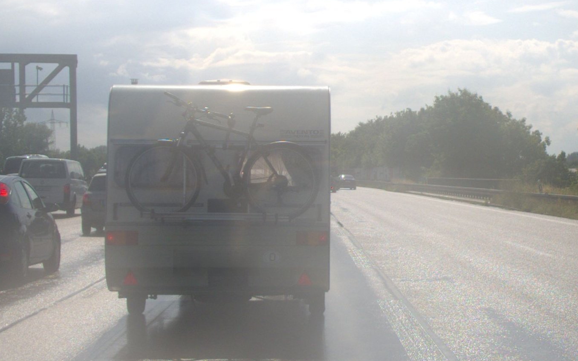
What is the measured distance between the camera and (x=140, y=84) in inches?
598

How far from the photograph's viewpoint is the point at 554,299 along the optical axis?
1764cm

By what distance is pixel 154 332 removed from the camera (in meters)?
13.7

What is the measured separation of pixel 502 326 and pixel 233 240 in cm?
283

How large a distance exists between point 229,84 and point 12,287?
18.6 feet

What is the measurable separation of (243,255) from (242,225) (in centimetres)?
41

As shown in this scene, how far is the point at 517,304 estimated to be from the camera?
55.1ft

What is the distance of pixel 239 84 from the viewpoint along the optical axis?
48.3 feet

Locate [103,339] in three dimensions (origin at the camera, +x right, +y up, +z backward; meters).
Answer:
(-1.72, -1.46, -13.58)

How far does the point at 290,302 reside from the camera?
44.8 ft

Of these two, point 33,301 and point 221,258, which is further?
point 33,301

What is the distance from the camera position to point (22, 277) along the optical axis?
19.3 meters

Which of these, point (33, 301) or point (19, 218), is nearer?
point (33, 301)

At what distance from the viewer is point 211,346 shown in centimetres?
1326

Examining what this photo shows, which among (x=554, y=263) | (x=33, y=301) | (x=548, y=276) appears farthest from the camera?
(x=554, y=263)

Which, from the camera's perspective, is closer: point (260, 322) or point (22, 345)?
point (22, 345)

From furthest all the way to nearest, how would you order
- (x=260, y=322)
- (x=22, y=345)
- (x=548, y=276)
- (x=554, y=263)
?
(x=554, y=263) > (x=548, y=276) > (x=260, y=322) > (x=22, y=345)

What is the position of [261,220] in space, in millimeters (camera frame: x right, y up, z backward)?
(-248, -362, -13241)

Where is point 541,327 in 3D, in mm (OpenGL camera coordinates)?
(2521, -1457, -14531)

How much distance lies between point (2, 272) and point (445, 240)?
49.5ft

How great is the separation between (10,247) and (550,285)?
7.30 m

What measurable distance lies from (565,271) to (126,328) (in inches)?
430

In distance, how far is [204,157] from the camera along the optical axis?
540 inches
